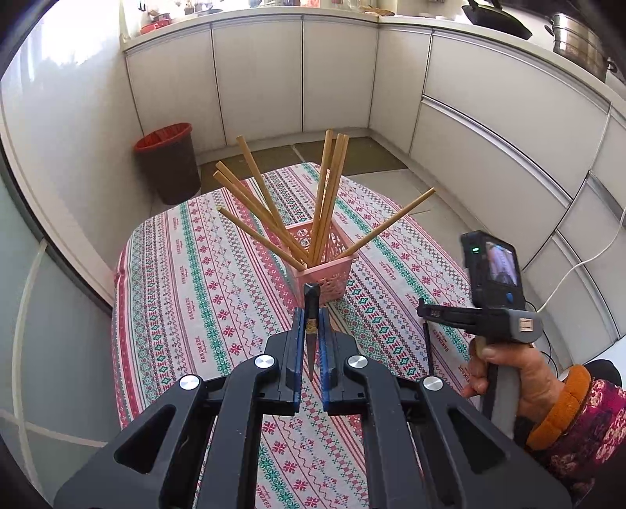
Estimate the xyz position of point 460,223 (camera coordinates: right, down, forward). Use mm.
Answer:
(612, -133, 861)

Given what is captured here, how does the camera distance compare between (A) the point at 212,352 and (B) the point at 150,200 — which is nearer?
(A) the point at 212,352

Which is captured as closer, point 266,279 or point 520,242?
point 266,279

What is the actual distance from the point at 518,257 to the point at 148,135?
1.518 metres

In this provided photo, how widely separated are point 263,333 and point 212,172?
991 millimetres

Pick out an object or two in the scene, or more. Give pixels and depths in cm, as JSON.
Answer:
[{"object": "black chopstick", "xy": [311, 313], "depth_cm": 11.5}, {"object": "white cabinets", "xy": [258, 78], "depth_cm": 86.0}, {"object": "pink basket", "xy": [322, 266], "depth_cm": 26.5}, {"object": "red liner", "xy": [164, 136], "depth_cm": 82.7}]

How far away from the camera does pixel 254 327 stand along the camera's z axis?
31.8 centimetres

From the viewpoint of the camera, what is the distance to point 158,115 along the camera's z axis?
0.798m

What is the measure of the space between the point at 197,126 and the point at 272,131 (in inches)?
15.04

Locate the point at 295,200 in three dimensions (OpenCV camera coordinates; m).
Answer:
(-0.037, -0.114, 0.489)

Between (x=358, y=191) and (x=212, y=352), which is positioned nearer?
(x=212, y=352)

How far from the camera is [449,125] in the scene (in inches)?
28.39

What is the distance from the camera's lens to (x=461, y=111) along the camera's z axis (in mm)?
635

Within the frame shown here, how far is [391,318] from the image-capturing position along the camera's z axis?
32.8cm

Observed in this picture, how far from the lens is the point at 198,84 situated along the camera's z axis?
77.4 cm

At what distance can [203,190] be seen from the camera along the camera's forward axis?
37.95 inches

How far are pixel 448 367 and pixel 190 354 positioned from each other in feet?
1.188

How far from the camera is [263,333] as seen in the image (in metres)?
0.314
